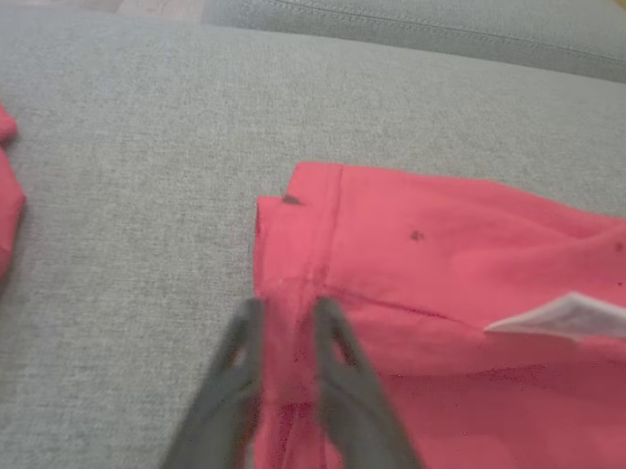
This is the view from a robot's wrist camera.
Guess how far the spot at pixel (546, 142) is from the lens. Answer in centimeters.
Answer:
roughly 24.2 centimeters
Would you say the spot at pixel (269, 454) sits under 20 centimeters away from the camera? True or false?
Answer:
true
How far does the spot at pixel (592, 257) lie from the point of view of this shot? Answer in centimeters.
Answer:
roughly 14.3 centimeters
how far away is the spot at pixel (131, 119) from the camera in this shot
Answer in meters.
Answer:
roughly 0.198 meters
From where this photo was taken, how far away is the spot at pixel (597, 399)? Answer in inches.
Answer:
roughly 5.2 inches
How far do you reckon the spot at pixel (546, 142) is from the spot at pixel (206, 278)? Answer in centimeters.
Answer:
roughly 19.6 centimeters
